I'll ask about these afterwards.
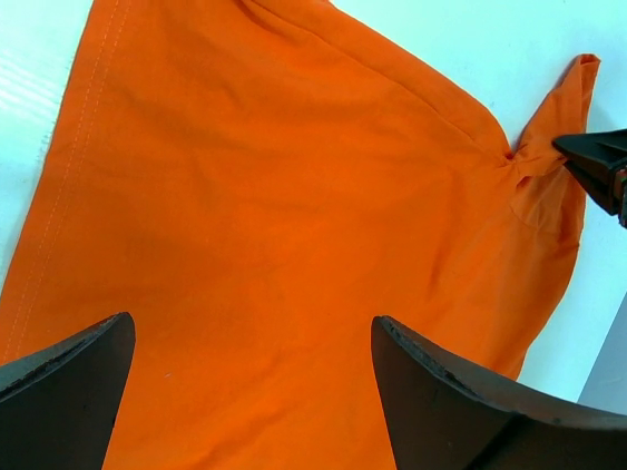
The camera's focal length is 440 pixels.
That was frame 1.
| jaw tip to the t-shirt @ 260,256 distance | 17.5 centimetres |
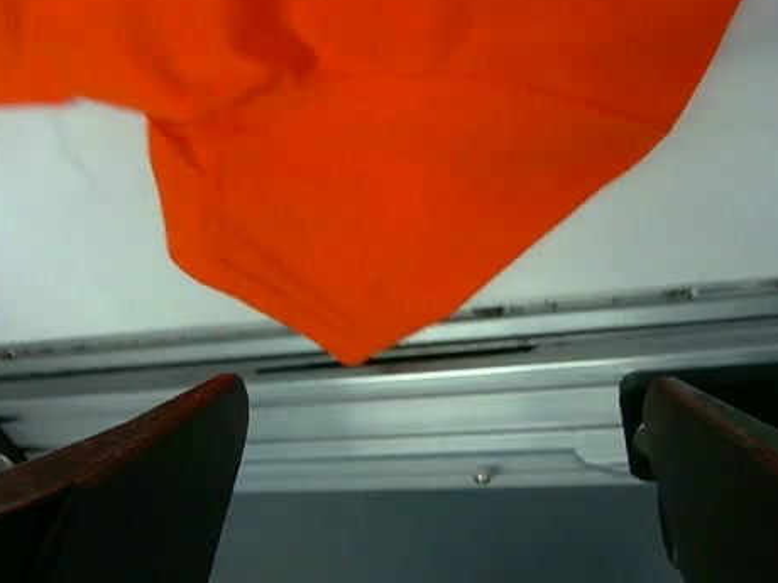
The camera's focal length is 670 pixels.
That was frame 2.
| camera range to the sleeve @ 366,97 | 25.4 centimetres |
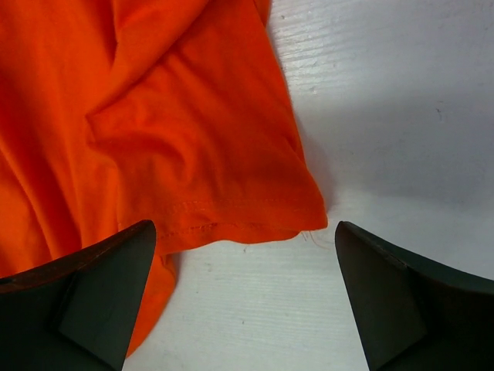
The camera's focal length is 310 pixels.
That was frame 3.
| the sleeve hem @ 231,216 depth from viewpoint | 19.0 centimetres |
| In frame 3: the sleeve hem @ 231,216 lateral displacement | left 0.5 centimetres |
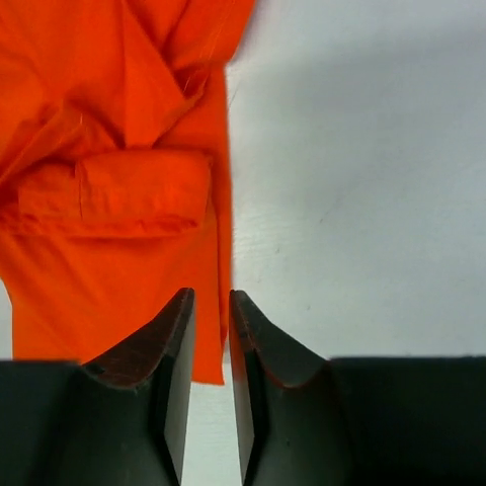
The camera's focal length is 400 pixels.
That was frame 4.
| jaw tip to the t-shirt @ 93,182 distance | 12.5 centimetres |
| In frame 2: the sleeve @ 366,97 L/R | left |
